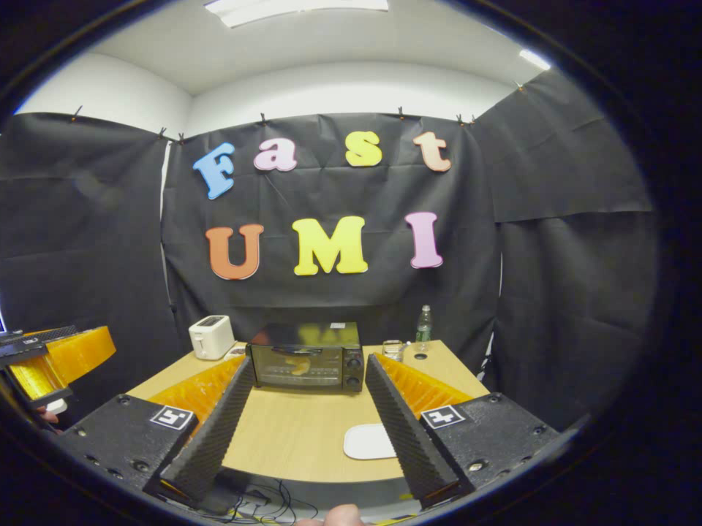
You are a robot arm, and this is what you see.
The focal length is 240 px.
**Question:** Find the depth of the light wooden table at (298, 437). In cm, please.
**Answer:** ~41 centimetres

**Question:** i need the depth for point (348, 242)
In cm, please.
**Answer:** ~113 centimetres

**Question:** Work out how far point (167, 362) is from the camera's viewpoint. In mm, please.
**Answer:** ~860 millimetres

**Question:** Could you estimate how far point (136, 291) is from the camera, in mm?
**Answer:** ~767 millimetres

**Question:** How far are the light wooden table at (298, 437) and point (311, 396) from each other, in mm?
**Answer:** ~199 millimetres

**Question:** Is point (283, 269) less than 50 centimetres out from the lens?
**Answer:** no

